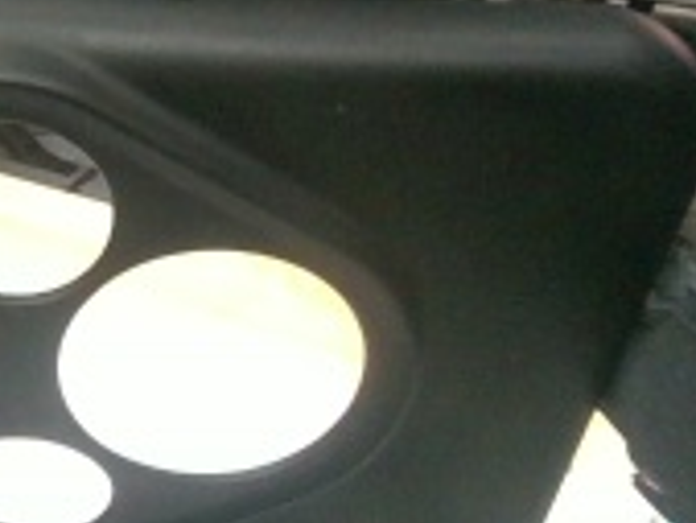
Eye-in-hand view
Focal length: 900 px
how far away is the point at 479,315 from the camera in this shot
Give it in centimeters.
approximately 8.5 cm
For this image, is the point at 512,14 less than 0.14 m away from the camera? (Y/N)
Y
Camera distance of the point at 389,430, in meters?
approximately 0.090 m
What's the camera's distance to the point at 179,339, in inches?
approximately 16.1 in
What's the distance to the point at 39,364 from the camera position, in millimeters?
approximately 79 mm
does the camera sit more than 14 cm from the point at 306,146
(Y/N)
N
